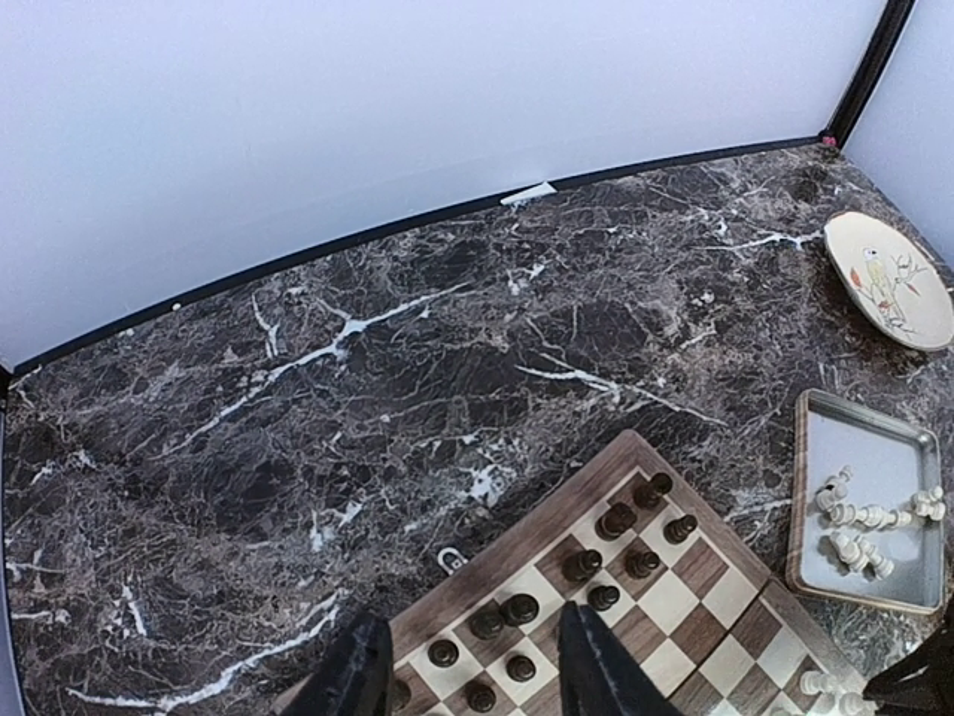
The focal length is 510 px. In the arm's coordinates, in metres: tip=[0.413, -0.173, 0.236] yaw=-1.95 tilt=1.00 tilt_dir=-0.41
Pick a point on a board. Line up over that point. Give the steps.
Board: at (713, 630)
Where the gripper would land: (459, 649)
Offset right in the picture ≈ 0.155 m
Offset up in the picture ≈ -0.003 m
Picture right, in the arm's axes = (cos(yaw), sin(yaw)) = (cos(-1.95), sin(-1.95)) = (-0.370, -0.929)
Picture up, in the arm's axes = (-sin(yaw), cos(yaw)) = (0.929, -0.370)
Move = offset right * picture right + offset up * picture up = 0.155 * (-0.370, -0.929) + (-0.003) * (0.929, -0.370) = (-0.060, -0.143) m
Target = tip + move = (0.413, -0.173) + (-0.060, -0.143) = (0.353, -0.316) m
Length of the move = sqrt((-0.060)^2 + (-0.143)^2) = 0.155 m
Lined up to begin with (within 0.02 m)? 0.155 >= 0.02, so no
